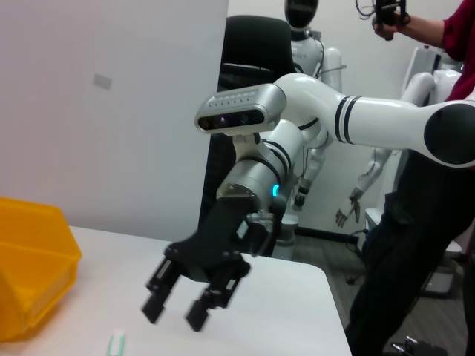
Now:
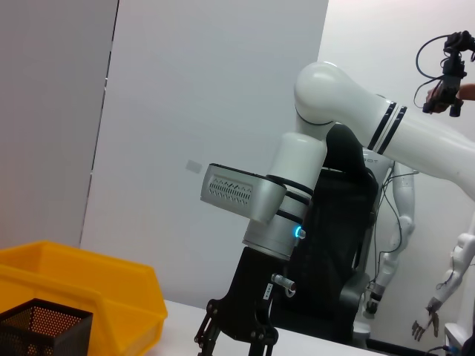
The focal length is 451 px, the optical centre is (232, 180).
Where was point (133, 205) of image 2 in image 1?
[36, 129]
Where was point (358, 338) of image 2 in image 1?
[287, 229]
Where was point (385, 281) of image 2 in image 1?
[312, 176]
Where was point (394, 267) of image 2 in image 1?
[320, 162]
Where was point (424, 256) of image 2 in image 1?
[349, 149]
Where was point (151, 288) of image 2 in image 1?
[60, 229]
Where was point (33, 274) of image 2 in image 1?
out of view
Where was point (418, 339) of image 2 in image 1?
[342, 225]
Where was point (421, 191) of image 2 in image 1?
[348, 86]
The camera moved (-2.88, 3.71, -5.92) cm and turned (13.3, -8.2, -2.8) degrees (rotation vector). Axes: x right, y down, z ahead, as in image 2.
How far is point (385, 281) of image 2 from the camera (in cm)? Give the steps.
Same point in image 1: (312, 176)
Lens distortion: small
Corrected for the turn = (312, 176) rotated by (-13.3, 8.2, 2.8) degrees = (382, 290)
Parallax in y = 290 − 281 = 9 px, too small to triangulate
Estimated depth ≈ 219.0 cm
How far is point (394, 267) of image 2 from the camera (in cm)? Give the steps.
Same point in image 1: (320, 162)
Lens distortion: small
Corrected for the turn = (320, 162) rotated by (-13.3, 8.2, 2.8) degrees = (390, 276)
Parallax in y = 276 − 267 = 9 px, too small to triangulate
Estimated depth ≈ 218.3 cm
